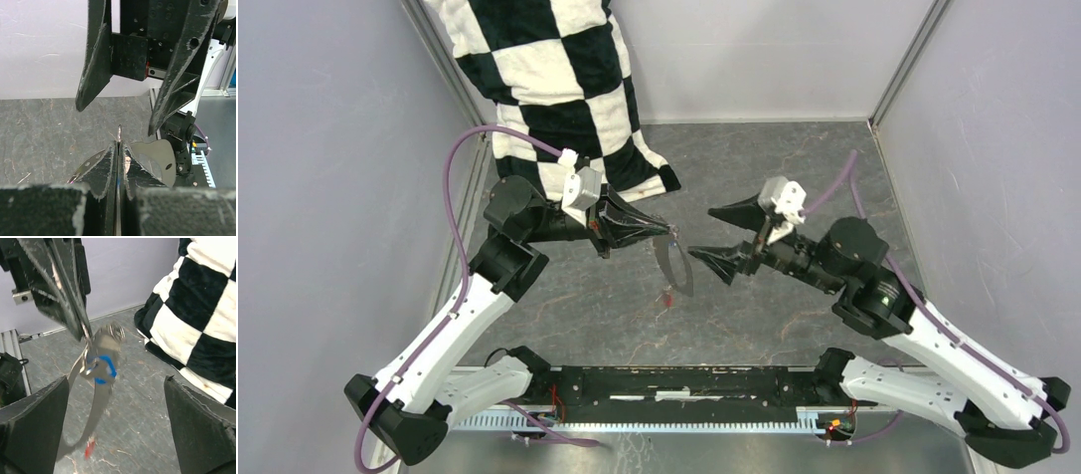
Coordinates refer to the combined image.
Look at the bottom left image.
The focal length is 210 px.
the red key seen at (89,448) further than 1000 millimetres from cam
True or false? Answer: False.
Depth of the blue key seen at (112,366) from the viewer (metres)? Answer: Looks like 0.184 metres.
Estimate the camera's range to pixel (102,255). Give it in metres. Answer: Around 0.756 metres.
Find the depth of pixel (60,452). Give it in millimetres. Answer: Roughly 487 millimetres from the viewpoint.
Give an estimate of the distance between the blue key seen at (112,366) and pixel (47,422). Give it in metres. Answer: Straight line: 0.088 metres.
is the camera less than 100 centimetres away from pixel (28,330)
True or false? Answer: True.
